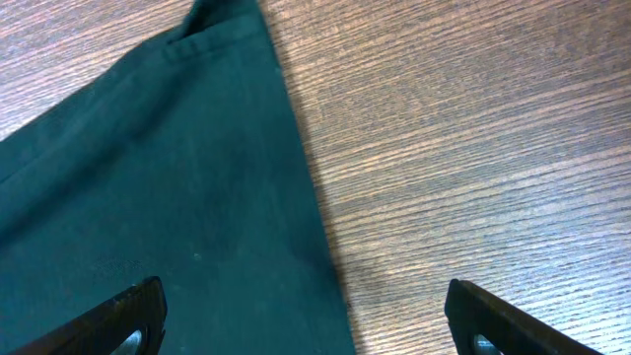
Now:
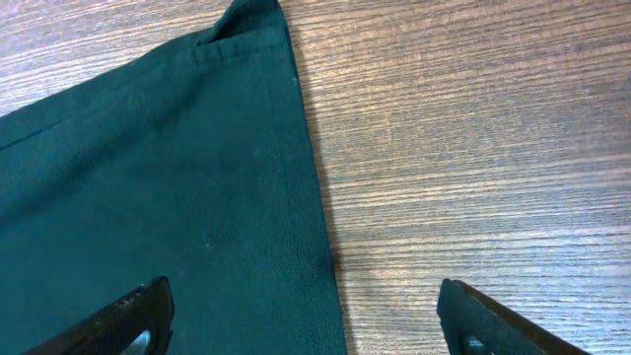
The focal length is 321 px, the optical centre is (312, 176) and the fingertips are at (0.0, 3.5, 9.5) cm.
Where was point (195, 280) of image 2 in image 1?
[189, 292]
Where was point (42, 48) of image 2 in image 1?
out of view
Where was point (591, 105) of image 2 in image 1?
[507, 49]
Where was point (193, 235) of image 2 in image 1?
[181, 246]
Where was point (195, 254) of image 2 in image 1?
[186, 266]
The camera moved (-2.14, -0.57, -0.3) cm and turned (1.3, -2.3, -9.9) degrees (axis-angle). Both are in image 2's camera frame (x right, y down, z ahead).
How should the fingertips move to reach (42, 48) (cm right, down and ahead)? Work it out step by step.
Same point in image 1: out of view, so can't triangulate
Estimated depth ≈ 19.5 cm
Right of the camera ≈ -16.6 cm
Down from the camera ≈ -7.9 cm
From the fingertips = (right, down, depth) - fingertips = (-16.6, -7.9, 19.5) - (0.0, 3.5, 9.5) = (-16.6, -11.4, 10.0) cm
Would closing now pinch that exact spot? no
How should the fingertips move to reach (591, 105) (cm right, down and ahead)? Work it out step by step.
Same point in image 1: (507, 49)
Lens distortion: small
With the camera's turn undone = (507, 49) rotated by (-1.3, 2.3, 9.9) degrees = (542, 91)
Disparity in x = 542 - 591 = -49 px
Pixels from centre = 542 - 312 = 230 px
Depth = (focal length × move right - pixels from centre × move ahead) / disparity = (321 × (-2.14) - 230 × (-0.3)) / (-49) = (-686.94 - (-69)) / (-49) = -617.94 / (-49) = 12.6 cm
Right of the camera = (x - centre x) × depth / focal length = (591 - 312) × 12.6 / 321 = 11.0 cm
Down from the camera = (y - centre y) × depth / focal length = (105 - 176) × 12.6 / 321 = -2.8 cm
From the fingertips = (right, down, depth) - fingertips = (11.0, -2.8, 12.6) - (0.0, 3.5, 9.5) = (11.0, -6.3, 3.1) cm
Would closing now pinch that exact spot? no
